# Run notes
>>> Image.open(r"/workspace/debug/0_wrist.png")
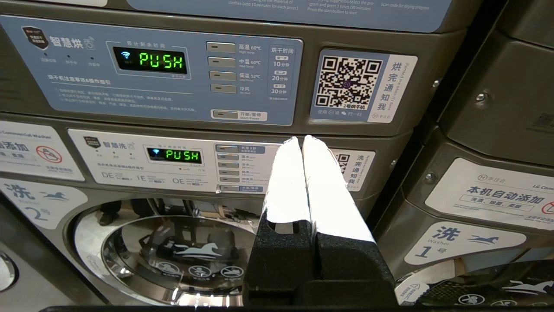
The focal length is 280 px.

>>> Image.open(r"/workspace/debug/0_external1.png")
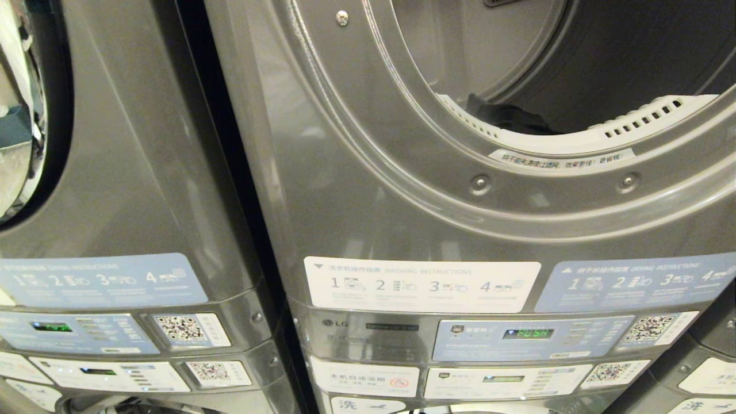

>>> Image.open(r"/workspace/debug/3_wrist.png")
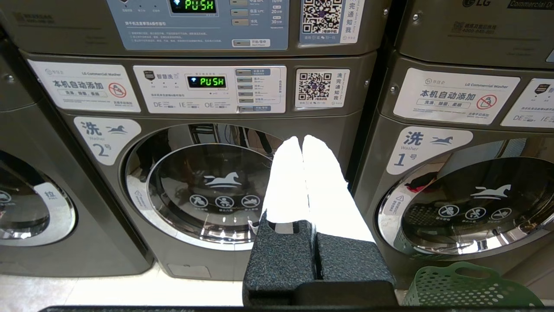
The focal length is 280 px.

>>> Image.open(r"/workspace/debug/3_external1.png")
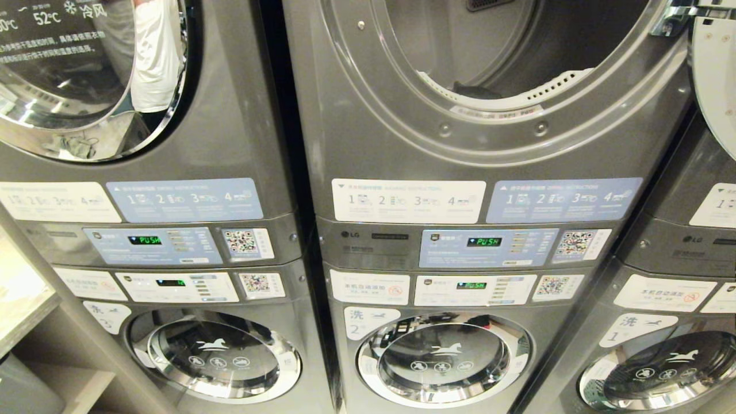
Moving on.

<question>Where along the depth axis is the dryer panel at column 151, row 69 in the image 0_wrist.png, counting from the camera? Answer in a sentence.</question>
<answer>It's 290 mm away.</answer>
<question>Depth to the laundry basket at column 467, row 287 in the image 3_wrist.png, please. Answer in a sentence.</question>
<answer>The camera is 965 mm from the laundry basket at column 467, row 287 in the image 3_wrist.png.</answer>
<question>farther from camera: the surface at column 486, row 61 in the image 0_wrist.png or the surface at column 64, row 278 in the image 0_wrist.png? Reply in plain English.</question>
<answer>The surface at column 64, row 278 in the image 0_wrist.png, by depth.</answer>
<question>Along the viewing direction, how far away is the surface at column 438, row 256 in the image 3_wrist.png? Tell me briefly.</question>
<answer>Roughly 914 mm.</answer>
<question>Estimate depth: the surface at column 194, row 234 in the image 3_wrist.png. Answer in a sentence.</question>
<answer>It's about 912 mm away.</answer>
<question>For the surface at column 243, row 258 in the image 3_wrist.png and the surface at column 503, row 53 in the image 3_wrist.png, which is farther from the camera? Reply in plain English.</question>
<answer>The surface at column 243, row 258 in the image 3_wrist.png, I'd say.</answer>
